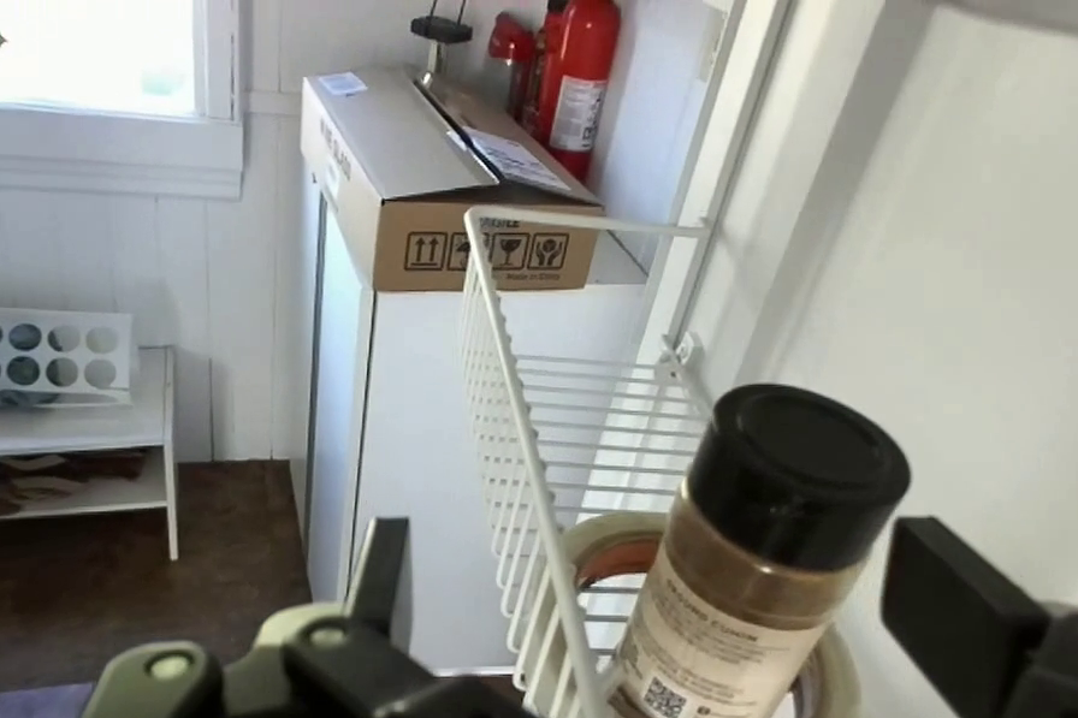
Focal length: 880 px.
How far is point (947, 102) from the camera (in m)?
0.27
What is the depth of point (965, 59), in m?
0.27
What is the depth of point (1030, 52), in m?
0.24
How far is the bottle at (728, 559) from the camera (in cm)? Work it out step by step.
Physical span ~ 4.3 cm
Endpoints: (663, 531), (837, 606)
Span in the image = sqrt((837 - 663)**2 + (606 - 531)**2) = 189 px
Distance from the camera = focal length * physical span / span in the image = 880 * 4.3 / 189 = 20.0 cm
